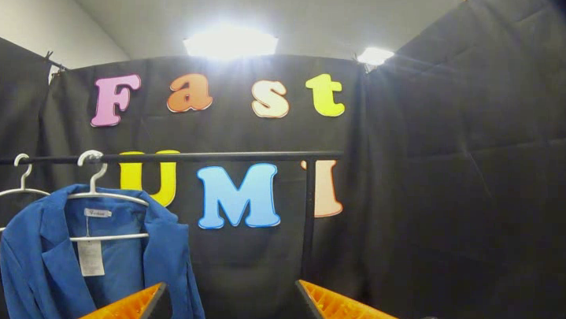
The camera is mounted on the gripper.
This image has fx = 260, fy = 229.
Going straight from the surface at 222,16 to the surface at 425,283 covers 320.0 centimeters.
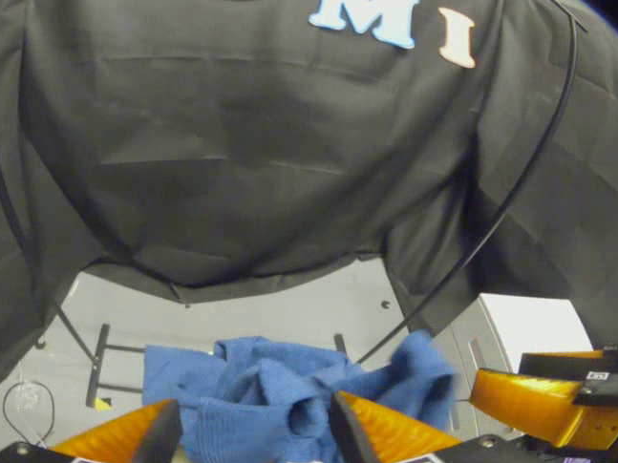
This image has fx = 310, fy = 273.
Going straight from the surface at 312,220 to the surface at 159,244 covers 66.6 centimeters.
